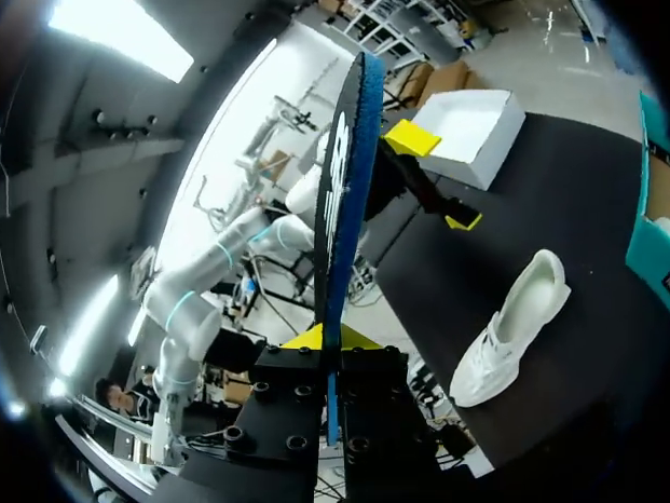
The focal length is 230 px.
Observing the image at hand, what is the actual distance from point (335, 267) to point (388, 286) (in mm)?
584

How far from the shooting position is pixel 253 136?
1.352 m

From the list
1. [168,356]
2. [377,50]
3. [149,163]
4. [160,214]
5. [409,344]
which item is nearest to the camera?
[168,356]

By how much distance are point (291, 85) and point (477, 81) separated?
11.964ft

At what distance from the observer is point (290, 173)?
4429mm

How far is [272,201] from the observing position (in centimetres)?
452.7

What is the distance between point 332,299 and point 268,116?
1667mm

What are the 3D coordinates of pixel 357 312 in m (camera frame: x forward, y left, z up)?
(1.862, -0.189, -0.510)

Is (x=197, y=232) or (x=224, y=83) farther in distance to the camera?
(x=197, y=232)

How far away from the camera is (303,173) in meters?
2.272

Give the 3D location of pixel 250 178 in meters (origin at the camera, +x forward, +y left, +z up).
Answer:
(1.462, 0.586, 0.504)

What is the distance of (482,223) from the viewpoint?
0.444 metres

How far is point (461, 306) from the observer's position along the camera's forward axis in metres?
0.419

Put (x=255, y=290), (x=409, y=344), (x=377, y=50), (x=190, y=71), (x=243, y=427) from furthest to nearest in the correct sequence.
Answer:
(x=377, y=50) > (x=190, y=71) > (x=255, y=290) > (x=409, y=344) > (x=243, y=427)

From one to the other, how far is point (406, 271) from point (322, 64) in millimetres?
4912

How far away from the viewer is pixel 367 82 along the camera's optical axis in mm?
51

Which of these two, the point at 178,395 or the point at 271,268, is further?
the point at 271,268

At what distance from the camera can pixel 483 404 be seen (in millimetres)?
275

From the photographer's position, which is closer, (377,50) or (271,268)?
(271,268)

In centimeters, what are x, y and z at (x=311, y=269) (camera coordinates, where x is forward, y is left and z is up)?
(209.4, 21.8, -16.3)

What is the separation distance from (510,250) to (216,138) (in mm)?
4996

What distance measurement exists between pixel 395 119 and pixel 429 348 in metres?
1.120

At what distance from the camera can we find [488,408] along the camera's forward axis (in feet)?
0.862
